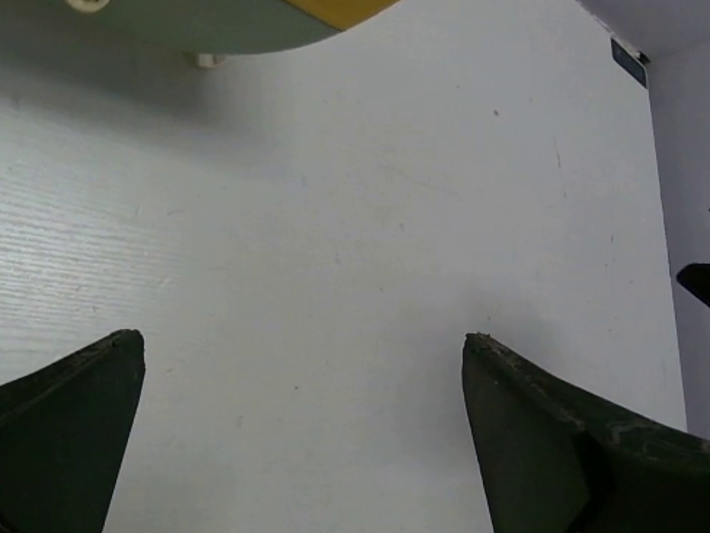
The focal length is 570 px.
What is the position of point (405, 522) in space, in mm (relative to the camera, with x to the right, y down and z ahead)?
(33, 169, 374)

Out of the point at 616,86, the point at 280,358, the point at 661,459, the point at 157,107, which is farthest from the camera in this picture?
the point at 616,86

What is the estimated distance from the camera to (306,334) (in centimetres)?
34.5

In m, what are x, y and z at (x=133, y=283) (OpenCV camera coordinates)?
(-0.110, 0.008, 0.277)

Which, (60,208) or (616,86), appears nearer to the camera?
(60,208)

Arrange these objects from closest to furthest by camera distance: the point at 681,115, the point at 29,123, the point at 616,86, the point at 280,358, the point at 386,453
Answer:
the point at 29,123 < the point at 280,358 < the point at 386,453 < the point at 616,86 < the point at 681,115

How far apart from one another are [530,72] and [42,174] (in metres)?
0.495

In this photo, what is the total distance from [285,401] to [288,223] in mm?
107

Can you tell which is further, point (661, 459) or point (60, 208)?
point (60, 208)

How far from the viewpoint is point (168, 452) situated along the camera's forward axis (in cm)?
27.4

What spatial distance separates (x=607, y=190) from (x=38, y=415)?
68.8 centimetres

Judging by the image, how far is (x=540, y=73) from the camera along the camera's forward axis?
0.613 metres

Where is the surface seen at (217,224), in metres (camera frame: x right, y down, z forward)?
(-0.077, -0.023, 0.317)

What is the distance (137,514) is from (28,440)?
198mm

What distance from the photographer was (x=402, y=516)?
0.373 metres

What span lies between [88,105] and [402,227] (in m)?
0.227

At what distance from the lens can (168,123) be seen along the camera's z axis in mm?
306

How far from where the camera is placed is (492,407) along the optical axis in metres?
0.123

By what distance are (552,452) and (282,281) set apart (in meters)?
0.260

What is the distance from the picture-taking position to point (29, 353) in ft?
0.788

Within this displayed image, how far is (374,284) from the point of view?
0.392 m

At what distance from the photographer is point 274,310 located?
333 mm
